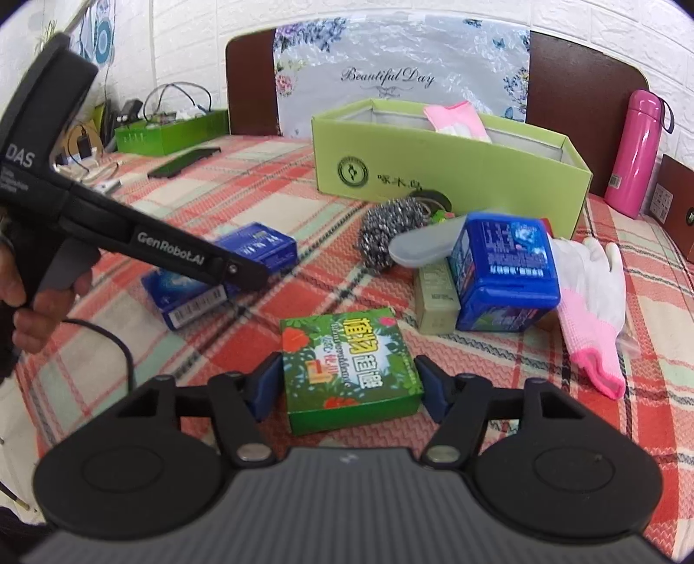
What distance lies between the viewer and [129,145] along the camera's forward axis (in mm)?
646

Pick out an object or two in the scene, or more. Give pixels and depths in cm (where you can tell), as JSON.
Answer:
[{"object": "pink flask", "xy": [637, 147]}, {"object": "blue tub", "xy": [507, 269], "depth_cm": 15.6}, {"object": "green patterned box", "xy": [348, 356], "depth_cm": 13.1}, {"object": "pink-and-white glove", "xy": [594, 313], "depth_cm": 17.2}, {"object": "carton", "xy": [455, 160], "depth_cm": 26.4}]

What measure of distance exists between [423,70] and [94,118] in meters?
1.271

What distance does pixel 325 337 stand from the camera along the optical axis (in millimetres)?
140

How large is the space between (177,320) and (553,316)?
0.252 meters

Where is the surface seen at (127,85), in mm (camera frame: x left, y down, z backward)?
(815, -722, -822)

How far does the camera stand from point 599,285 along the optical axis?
0.611 ft

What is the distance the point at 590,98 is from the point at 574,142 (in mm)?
81

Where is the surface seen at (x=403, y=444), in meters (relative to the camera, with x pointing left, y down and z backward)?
(-0.024, 0.072, -0.127)

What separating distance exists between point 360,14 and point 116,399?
633mm

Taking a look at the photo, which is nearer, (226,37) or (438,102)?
(438,102)

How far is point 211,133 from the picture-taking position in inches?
26.47

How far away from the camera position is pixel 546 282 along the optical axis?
5.98 inches

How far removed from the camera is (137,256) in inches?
4.48

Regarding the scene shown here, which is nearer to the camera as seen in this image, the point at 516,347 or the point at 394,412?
the point at 394,412

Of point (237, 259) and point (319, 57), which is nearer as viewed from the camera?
point (237, 259)

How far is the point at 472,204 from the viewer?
0.283 metres

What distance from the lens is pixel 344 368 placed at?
0.415 ft
